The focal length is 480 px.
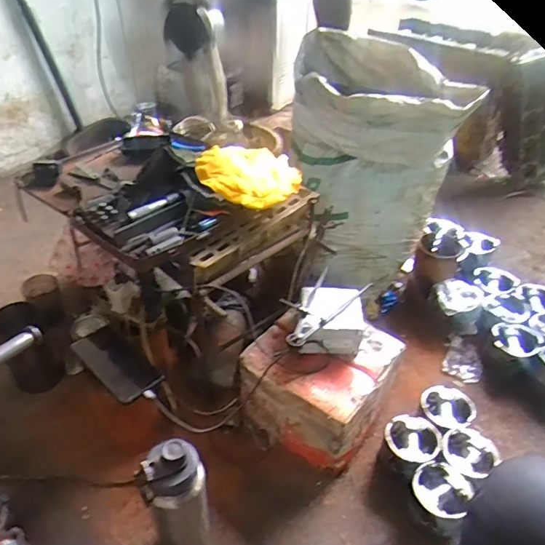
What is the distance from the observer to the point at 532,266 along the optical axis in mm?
1326

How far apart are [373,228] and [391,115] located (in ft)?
0.82

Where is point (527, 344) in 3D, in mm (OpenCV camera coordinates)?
(522, 148, 1000)

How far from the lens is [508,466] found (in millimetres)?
419

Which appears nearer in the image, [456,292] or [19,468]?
[19,468]

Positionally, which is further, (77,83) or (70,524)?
(77,83)

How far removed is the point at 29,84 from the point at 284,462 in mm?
1457

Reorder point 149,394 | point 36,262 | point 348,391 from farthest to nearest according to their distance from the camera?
point 36,262, point 348,391, point 149,394

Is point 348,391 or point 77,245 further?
point 77,245

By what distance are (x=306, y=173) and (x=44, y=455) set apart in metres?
0.84

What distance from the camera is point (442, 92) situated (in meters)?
1.04

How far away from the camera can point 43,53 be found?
61.81 inches

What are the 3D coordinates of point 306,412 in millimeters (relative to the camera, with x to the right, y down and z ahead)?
(56, 228, 780)

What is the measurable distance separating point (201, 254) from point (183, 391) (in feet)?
1.08

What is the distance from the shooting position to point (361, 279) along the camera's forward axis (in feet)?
4.08

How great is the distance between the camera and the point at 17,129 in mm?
1600

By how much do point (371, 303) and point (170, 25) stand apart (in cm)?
73.7

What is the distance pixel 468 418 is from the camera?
85.8cm

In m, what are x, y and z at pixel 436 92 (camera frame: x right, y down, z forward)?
(0.353, -0.387, 1.053)

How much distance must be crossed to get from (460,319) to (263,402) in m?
0.53

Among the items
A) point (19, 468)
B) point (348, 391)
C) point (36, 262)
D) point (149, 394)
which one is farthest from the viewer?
point (36, 262)

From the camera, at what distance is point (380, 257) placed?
45.97 inches

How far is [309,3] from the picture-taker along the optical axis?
219.1 centimetres
